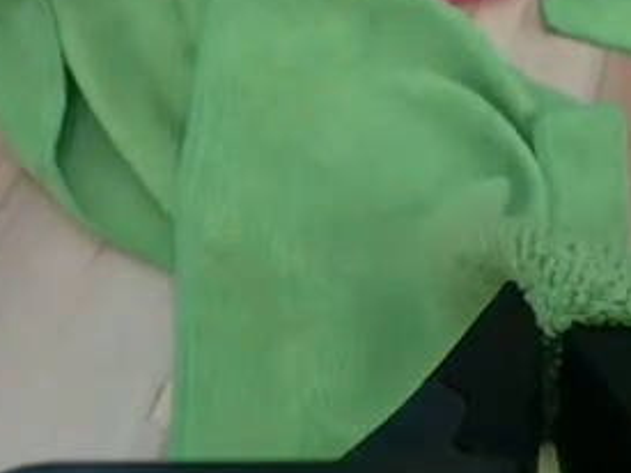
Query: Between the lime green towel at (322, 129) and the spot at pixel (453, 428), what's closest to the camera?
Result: spot at pixel (453, 428)
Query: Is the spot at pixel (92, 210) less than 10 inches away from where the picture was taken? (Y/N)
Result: N
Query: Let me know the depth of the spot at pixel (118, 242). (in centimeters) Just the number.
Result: 32.3
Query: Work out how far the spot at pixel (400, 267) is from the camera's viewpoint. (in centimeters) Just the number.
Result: 31.8
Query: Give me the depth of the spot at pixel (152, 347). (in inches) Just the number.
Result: 12.1
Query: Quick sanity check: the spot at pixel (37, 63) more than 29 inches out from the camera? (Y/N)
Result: N
